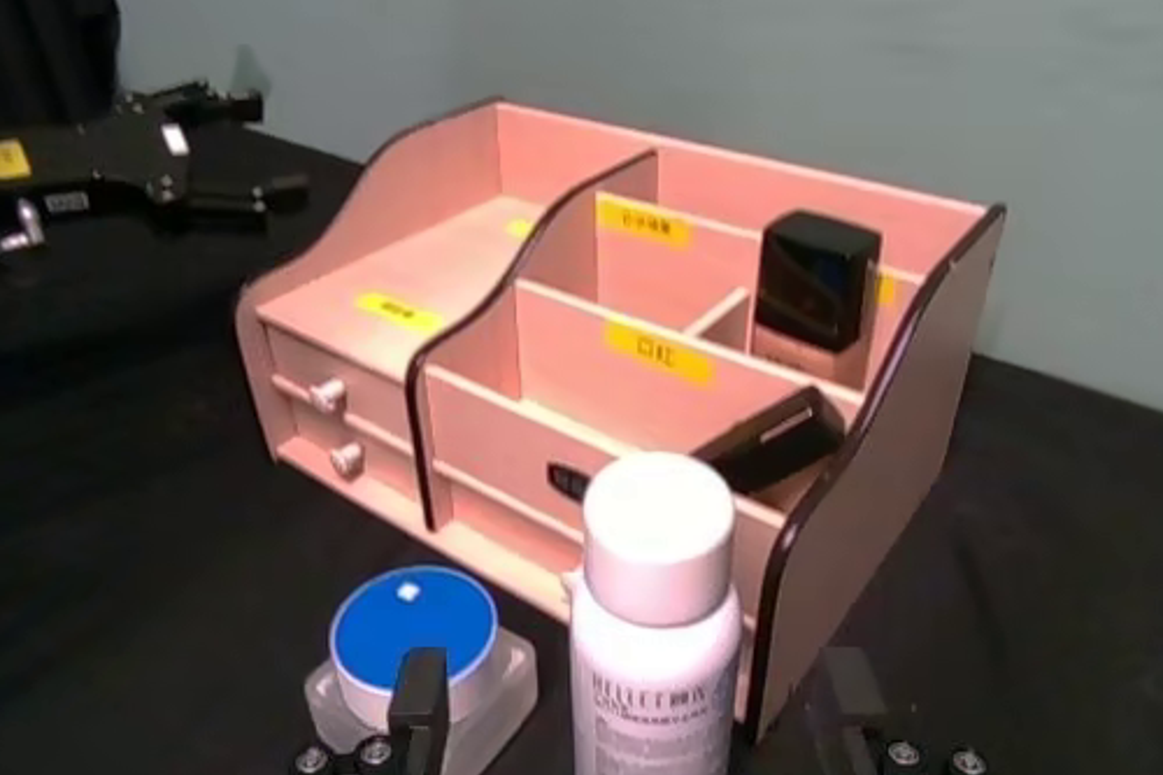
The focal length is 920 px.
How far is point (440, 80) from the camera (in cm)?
72.6
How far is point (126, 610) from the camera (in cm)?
37.6
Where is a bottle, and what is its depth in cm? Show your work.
Location: (657, 669)
Edges: (571, 663), (738, 663)
Size in pixels = 738 - 571 = 167 px
Real size ≈ 4.1 cm
Depth = focal length * real size / size in pixels = 920 * 4.1 / 167 = 22.6 cm
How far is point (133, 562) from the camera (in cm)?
39.9
